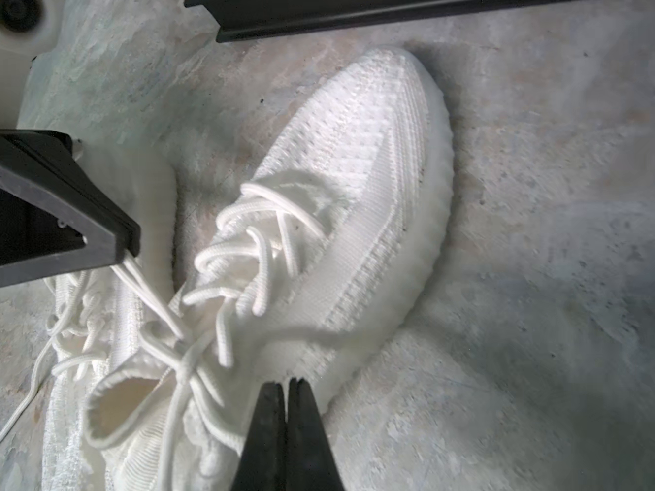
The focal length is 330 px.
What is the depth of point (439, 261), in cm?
14.7
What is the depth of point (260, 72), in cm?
24.3
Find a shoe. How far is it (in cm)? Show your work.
Pixel: (306, 283)
Endpoints: (99, 449), (450, 132)
Apparent span = sqrt((450 - 99)**2 + (449 - 132)**2) = 473 px
Actual span ~ 18.4 cm
Distance from the camera = focal length * actual span / apparent span = 330 * 18.4 / 473 = 12.8 cm
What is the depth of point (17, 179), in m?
0.142
